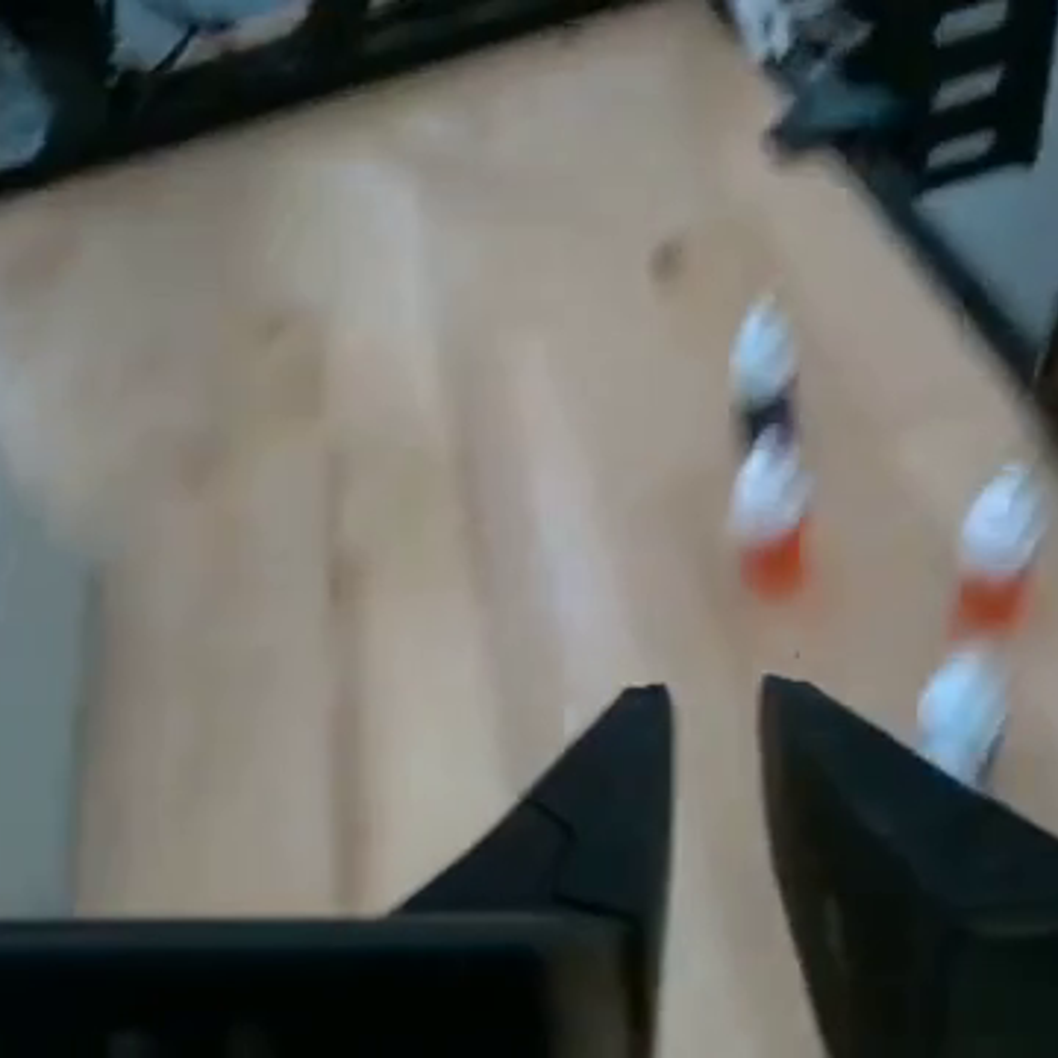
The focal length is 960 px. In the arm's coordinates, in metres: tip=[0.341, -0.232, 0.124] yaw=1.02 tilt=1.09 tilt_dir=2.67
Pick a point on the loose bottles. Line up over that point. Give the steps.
Loose bottles: pixel (768, 515)
Where the gripper would land: (754, 1023)
Offset right in the picture: about 0.016 m
Offset up in the picture: about 0.115 m
Picture right, in the arm's axes = (cos(yaw), sin(yaw)) = (cos(1.02), sin(1.02)) = (0.523, 0.852)
Picture up, in the arm's axes = (-sin(yaw), cos(yaw)) = (-0.852, 0.523)
Move = offset right * picture right + offset up * picture up = 0.016 * (0.523, 0.852) + 0.115 * (-0.852, 0.523) = (-0.090, 0.074) m
New position = tip + move = (0.341, -0.232) + (-0.090, 0.074) = (0.251, -0.158) m
Distance to move = sqrt((-0.090)^2 + 0.074^2) = 0.117 m
Already lined up (within 0.02 m)? 0.117 >= 0.02, so no
